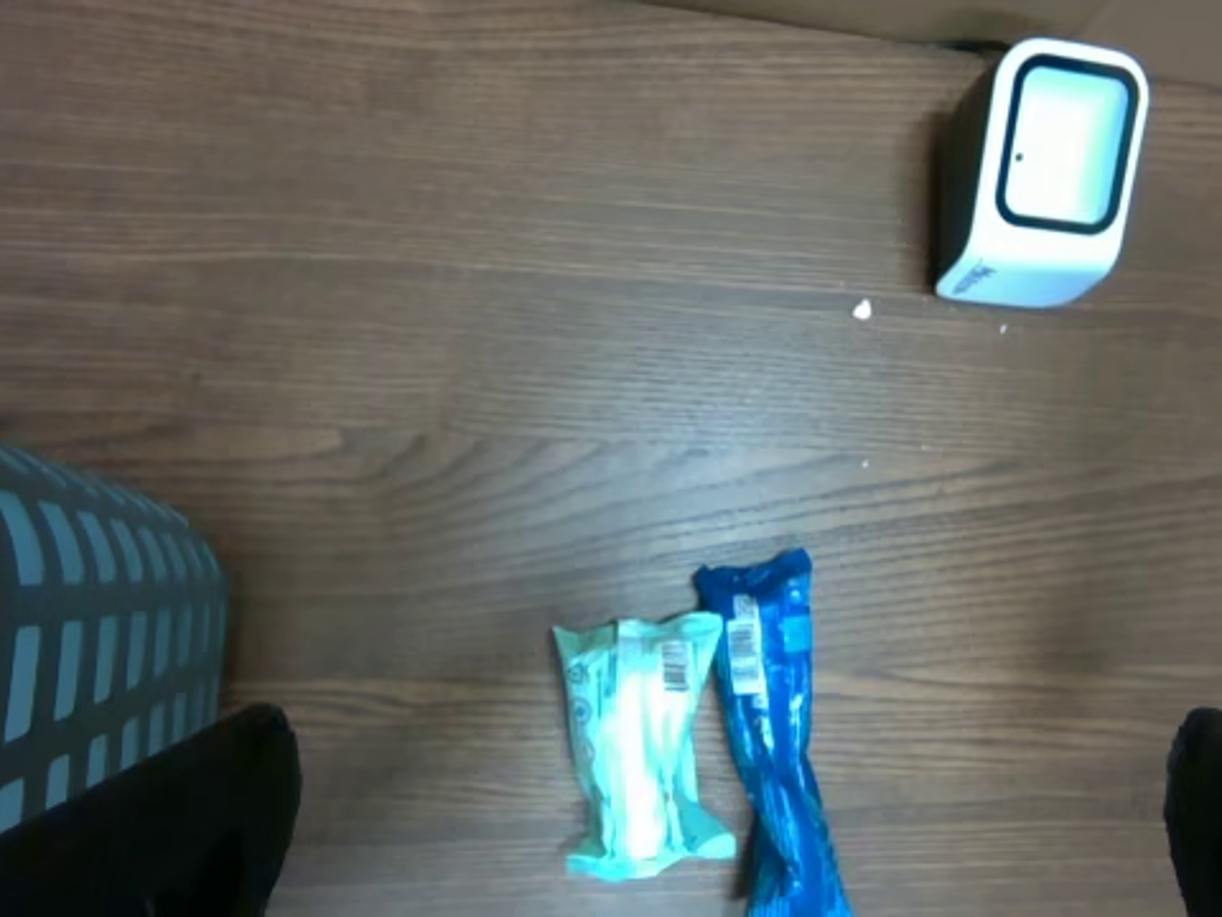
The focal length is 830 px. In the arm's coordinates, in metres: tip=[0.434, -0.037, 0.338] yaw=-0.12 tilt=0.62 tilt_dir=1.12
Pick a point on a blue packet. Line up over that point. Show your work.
Blue packet: at (754, 594)
Where the gripper would land: (569, 605)
Error right in the picture ≈ 0.092 m
Error up in the picture ≈ 0.007 m
Picture right, in the arm's axes = (cos(yaw), sin(yaw)) = (cos(-0.12), sin(-0.12)) = (0.993, -0.120)
Picture up, in the arm's axes = (-sin(yaw), cos(yaw)) = (0.120, 0.993)
Move = error right × picture right + error up × picture up = 0.092 × (0.993, -0.120) + 0.007 × (0.120, 0.993) = (0.092, -0.004) m
New position = tip + move = (0.434, -0.037) + (0.092, -0.004) = (0.526, -0.041) m
Length of the move = √(0.092² + (-0.004)²) = 0.092 m
Lined up before the move (within 0.02 m)? 0.092 ≥ 0.02, so no
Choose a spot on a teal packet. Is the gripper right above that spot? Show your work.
Teal packet: at (635, 663)
Where the gripper would land: (569, 605)
Error right in the picture ≈ 0.030 m
Error up in the picture ≈ -0.026 m
Picture right, in the arm's axes = (cos(yaw), sin(yaw)) = (cos(-0.12), sin(-0.12)) = (0.993, -0.120)
Picture up, in the arm's axes = (-sin(yaw), cos(yaw)) = (0.120, 0.993)
Move = error right × picture right + error up × picture up = 0.030 × (0.993, -0.120) + (-0.026) × (0.120, 0.993) = (0.027, -0.029) m
New position = tip + move = (0.434, -0.037) + (0.027, -0.029) = (0.461, -0.066) m
Length of the move = √(0.027² + (-0.029)²) = 0.040 m
Lined up (within 0.02 m)? 0.040 ≥ 0.02, so no
